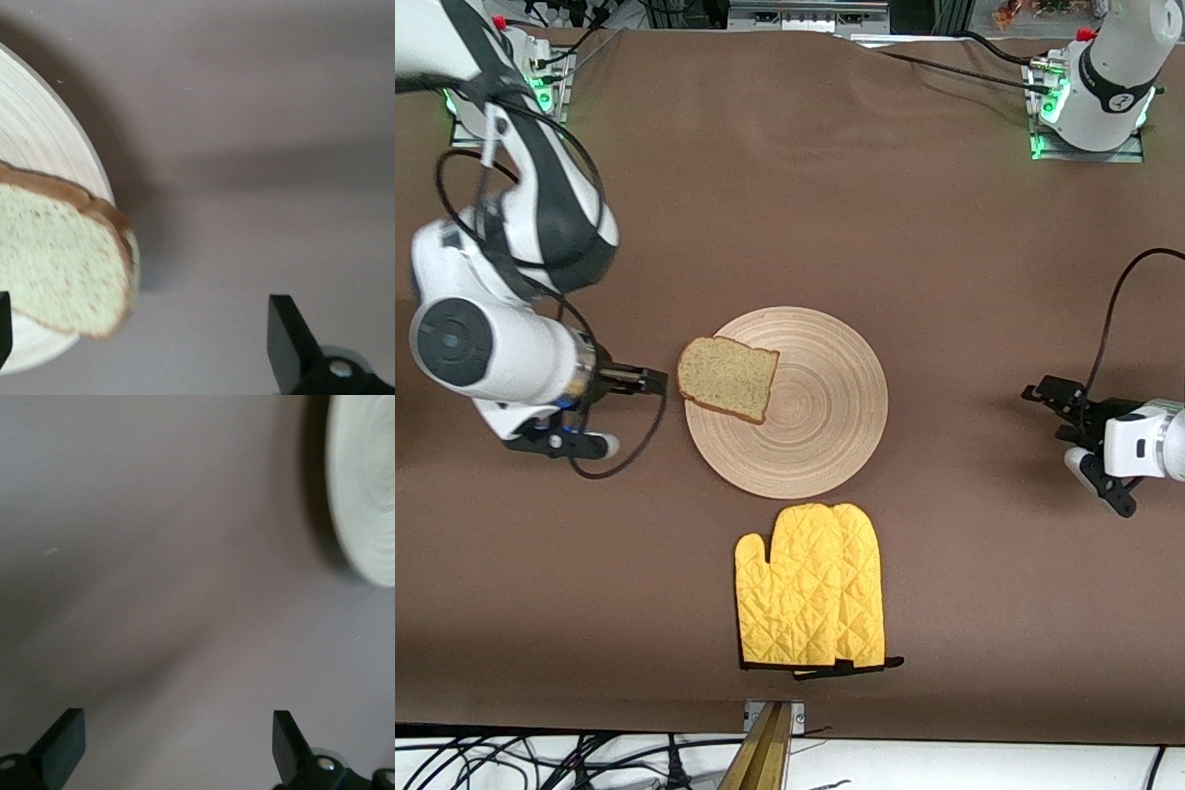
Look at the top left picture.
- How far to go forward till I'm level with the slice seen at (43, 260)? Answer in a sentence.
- In the pointing direction, the distance still to close between the jaws and the slice seen at (43, 260) is 122 millimetres.
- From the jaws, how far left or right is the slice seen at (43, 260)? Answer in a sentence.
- The lateral offset of the slice seen at (43, 260) from the gripper fingertips is 73 millimetres left.
